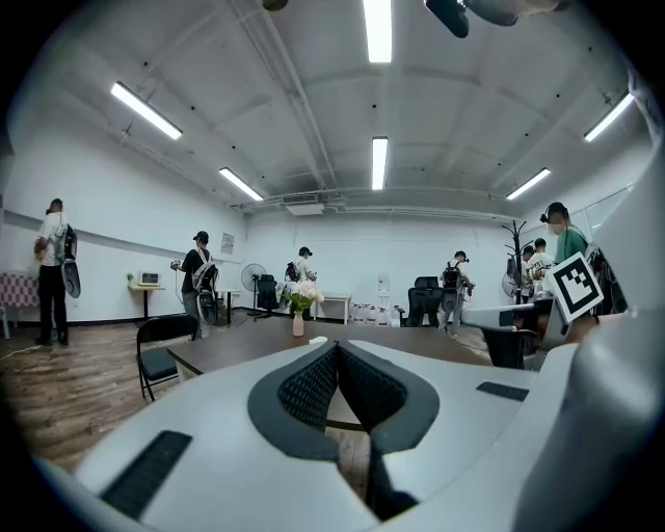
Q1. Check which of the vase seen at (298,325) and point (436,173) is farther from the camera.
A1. point (436,173)

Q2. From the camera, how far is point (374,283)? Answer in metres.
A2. 3.498

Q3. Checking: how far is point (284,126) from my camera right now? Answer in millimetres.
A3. 1928

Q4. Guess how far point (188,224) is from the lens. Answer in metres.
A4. 2.578

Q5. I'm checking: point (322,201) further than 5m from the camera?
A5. no

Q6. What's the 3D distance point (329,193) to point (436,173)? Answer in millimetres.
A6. 2586

